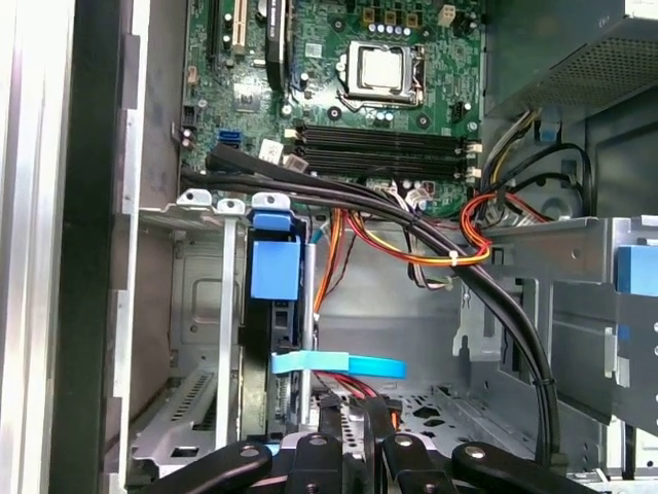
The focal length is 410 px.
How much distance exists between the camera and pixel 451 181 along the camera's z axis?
0.34 meters

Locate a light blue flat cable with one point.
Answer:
(339, 362)

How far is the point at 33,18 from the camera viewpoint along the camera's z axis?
0.32 metres

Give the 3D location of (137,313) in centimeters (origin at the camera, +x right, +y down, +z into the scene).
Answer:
(-11.6, 3.7, 24.3)

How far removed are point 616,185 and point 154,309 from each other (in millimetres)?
371

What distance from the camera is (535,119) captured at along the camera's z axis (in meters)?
0.36

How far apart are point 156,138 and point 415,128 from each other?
0.20 m

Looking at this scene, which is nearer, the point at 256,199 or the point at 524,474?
the point at 524,474

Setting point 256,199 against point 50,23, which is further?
point 50,23

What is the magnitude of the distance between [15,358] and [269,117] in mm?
277

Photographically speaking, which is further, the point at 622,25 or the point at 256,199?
the point at 622,25

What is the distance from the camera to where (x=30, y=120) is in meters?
0.32

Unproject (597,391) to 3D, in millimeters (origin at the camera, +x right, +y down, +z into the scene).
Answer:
(139, 72, 209)

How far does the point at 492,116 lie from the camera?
357mm

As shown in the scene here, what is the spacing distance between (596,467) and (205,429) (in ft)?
0.67

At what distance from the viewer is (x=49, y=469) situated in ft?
0.52

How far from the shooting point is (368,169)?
1.077 feet

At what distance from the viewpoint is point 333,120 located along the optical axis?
33.1 centimetres
